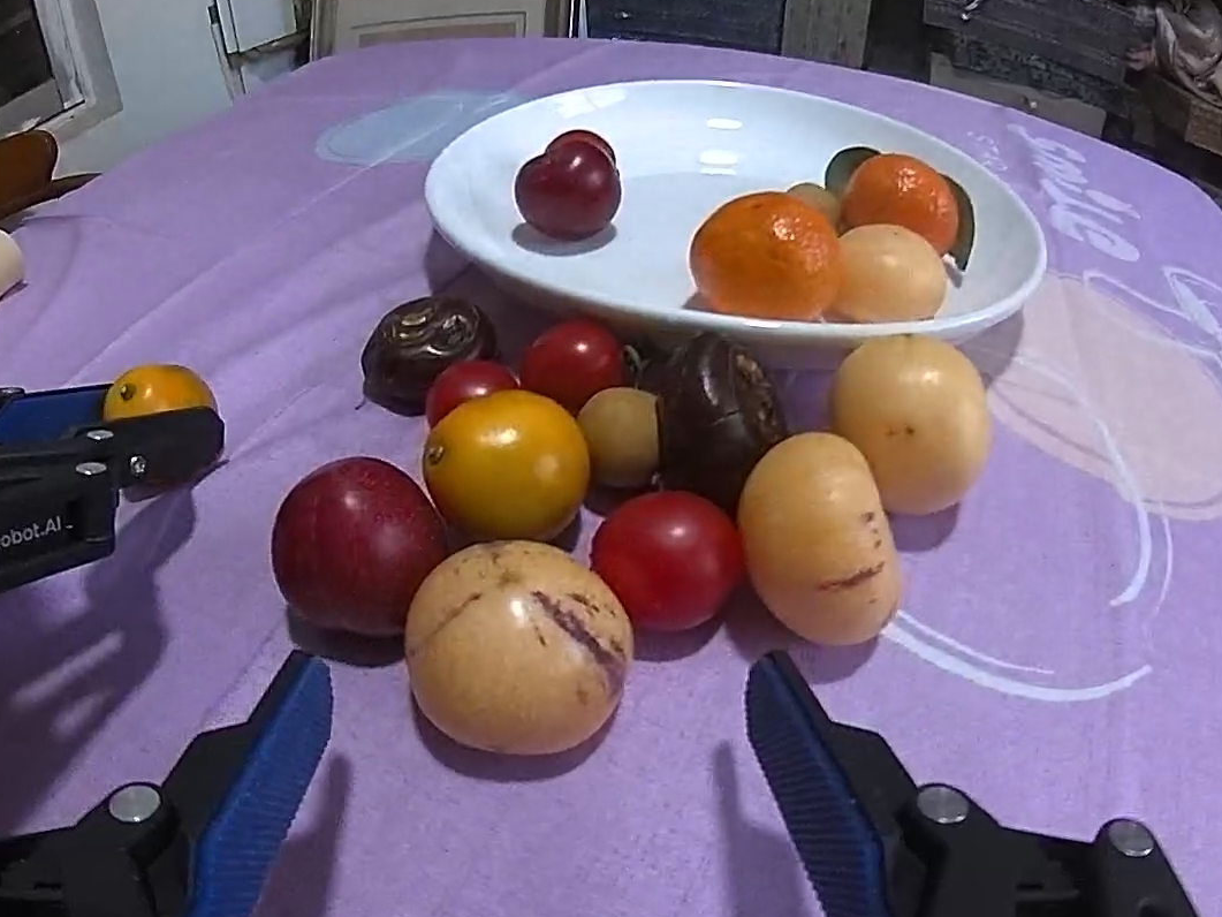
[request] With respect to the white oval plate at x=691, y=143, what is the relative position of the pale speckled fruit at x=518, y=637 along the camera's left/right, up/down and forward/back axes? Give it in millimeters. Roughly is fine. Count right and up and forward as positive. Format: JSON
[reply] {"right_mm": -85, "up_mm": -207, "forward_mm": -215}
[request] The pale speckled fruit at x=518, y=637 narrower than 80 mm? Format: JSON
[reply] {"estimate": true}
